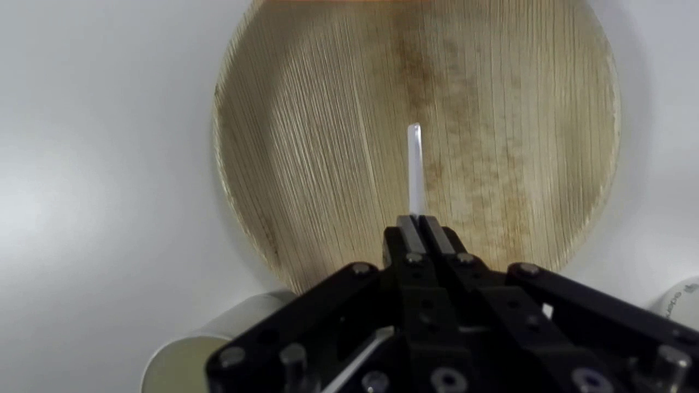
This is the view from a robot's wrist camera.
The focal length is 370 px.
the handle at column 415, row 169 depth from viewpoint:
17.6cm
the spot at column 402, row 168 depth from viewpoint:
25.9cm
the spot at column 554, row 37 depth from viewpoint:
22.9cm
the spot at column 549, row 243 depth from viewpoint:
23.2cm
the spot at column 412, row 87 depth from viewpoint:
25.3cm
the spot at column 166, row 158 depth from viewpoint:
27.8cm
